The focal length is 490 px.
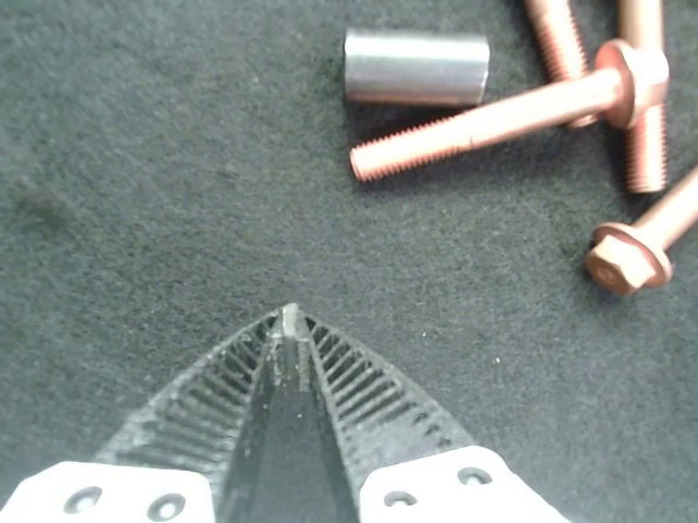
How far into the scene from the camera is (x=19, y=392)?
12.5 centimetres

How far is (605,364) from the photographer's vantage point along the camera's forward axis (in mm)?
131

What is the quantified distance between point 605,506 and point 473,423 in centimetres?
4.2

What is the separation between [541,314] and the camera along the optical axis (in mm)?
130

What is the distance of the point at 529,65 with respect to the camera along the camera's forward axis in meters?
0.128

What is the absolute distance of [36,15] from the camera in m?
0.122

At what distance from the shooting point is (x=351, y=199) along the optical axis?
127mm

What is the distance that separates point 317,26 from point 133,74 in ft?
0.157

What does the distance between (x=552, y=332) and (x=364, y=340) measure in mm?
50

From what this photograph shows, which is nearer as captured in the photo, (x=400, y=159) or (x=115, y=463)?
(x=115, y=463)

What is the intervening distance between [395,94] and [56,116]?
0.277 feet

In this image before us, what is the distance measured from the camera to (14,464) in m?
0.126

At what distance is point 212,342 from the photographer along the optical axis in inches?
5.01

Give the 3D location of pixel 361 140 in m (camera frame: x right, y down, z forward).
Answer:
(0.003, -0.031, 0.127)

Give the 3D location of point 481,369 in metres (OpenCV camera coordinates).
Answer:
(0.035, 0.029, 0.130)
